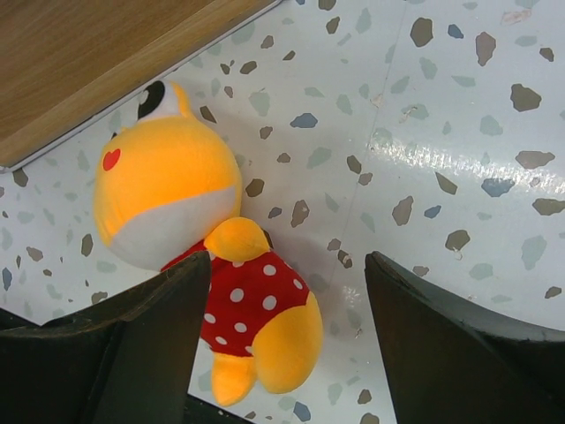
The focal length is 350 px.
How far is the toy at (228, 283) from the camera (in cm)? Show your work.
Actual size ≈ 17.4 cm
Opposite edges: (120, 132), (300, 383)
Apparent size = √((300 − 120)² + (383 − 132)²) = 309 px
Distance = focal length × actual size / apparent size = 350 × 17.4 / 309 = 19.7 cm
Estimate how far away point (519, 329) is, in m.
0.067
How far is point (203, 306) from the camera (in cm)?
13.8
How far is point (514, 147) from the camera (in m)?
0.217
